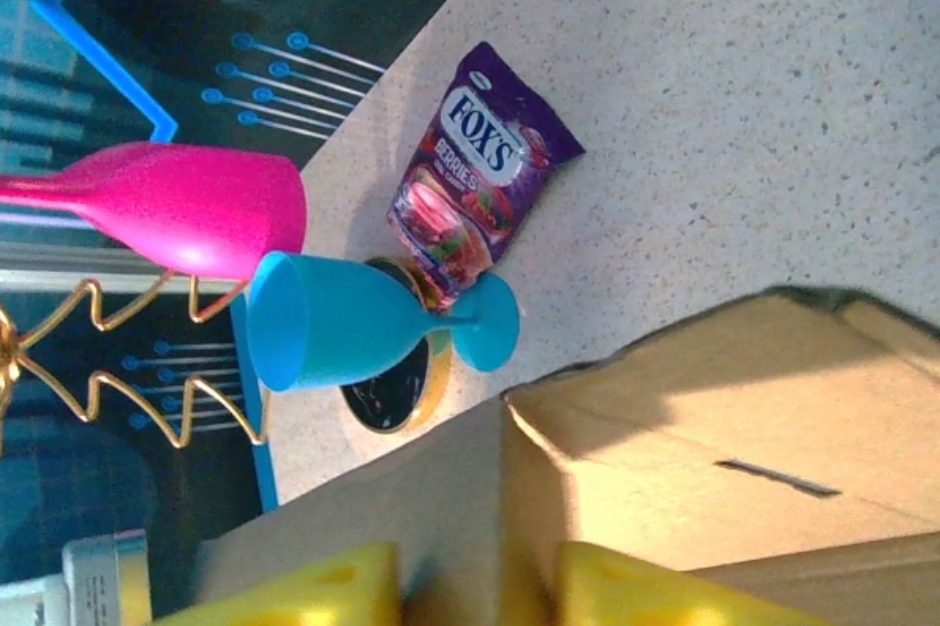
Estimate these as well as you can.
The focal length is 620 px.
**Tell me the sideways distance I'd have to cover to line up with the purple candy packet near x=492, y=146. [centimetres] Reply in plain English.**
The horizontal offset in the image from the tool tip to the purple candy packet near x=492, y=146 is 1.3 centimetres to the right.

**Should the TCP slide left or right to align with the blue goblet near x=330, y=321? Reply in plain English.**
The lateral correction needed for the blue goblet near x=330, y=321 is to the left.

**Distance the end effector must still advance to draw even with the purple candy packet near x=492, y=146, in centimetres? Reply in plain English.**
Measured along the approach axis, the fingertips are short of the purple candy packet near x=492, y=146 by 36.3 centimetres.

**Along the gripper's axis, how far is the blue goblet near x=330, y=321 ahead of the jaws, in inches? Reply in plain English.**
Counting only the direction the gripper points, the blue goblet near x=330, y=321 is ahead of the jaw tips by 9.5 inches.

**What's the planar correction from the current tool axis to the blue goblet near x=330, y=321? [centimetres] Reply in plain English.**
The sideways and vertical offset from the gripper's axis to the blue goblet near x=330, y=321 is 7.8 centimetres to the left and 6.8 centimetres down.

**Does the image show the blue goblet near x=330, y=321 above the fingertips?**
Yes.

